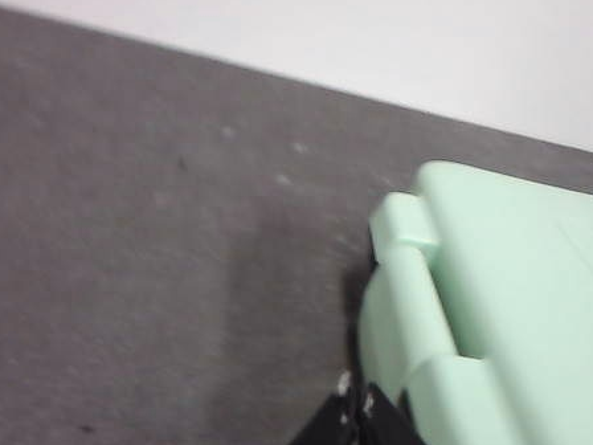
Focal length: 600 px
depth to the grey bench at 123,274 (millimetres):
329
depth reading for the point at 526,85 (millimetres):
713
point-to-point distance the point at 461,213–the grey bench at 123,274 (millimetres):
179
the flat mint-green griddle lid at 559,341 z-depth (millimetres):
216
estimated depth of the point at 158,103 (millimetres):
534
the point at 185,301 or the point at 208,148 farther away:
point at 208,148
